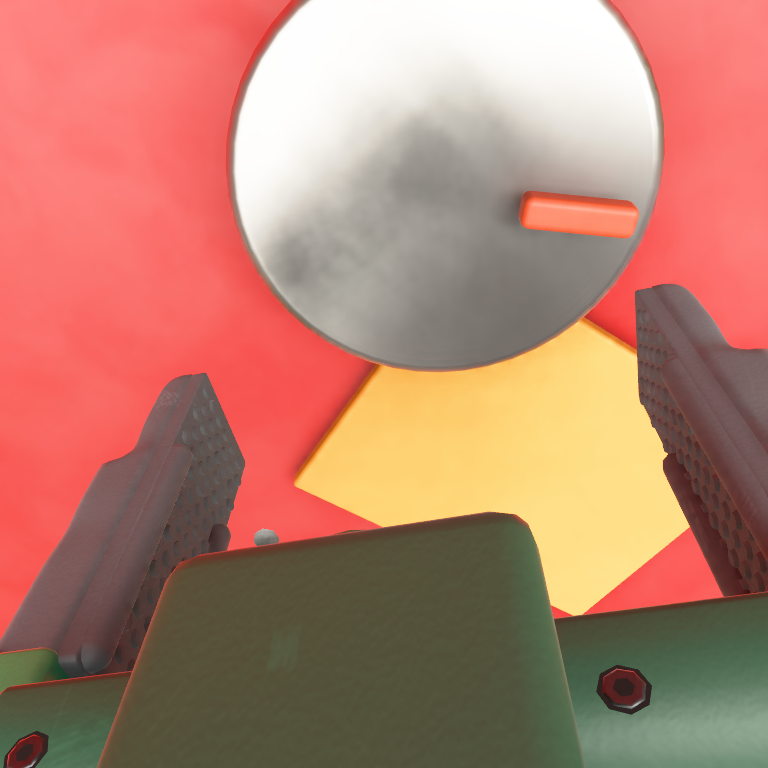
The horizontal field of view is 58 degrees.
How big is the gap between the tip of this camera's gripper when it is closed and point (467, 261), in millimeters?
43

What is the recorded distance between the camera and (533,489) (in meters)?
0.28

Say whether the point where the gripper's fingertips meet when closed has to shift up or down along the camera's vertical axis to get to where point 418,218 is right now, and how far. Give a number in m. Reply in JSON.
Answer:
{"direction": "up", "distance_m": 0.042}

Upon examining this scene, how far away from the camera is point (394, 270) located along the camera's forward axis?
0.604ft

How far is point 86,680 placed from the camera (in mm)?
78

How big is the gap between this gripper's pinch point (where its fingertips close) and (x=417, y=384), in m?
0.09

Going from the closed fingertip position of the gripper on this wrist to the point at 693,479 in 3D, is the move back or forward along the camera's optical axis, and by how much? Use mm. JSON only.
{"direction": "back", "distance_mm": 33}

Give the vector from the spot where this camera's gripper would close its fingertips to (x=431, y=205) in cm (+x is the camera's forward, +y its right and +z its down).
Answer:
(1.6, 0.3, -4.5)

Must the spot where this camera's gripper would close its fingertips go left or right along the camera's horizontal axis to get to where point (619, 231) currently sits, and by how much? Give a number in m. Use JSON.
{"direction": "right", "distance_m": 0.048}

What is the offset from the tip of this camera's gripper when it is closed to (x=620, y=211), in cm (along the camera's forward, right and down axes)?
(0.6, 4.7, -4.1)

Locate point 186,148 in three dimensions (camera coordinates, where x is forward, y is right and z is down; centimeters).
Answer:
(21.2, -6.1, -7.3)

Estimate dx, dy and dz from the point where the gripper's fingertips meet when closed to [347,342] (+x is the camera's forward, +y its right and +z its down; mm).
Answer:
(39, -19, -12)

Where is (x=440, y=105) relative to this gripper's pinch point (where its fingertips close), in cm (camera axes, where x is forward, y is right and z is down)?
(0.3, 0.4, -6.5)

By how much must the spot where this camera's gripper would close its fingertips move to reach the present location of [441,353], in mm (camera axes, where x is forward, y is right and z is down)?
(40, 8, -9)

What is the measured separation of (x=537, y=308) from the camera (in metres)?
0.19

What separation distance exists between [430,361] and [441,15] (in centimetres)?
8.9

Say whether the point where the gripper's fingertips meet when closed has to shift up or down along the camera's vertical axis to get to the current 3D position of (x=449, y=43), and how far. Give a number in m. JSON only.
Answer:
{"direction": "up", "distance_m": 0.076}

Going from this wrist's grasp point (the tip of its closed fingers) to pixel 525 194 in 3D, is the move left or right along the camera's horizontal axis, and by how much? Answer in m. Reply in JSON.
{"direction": "right", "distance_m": 0.025}

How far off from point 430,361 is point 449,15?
89 millimetres

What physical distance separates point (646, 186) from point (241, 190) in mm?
101
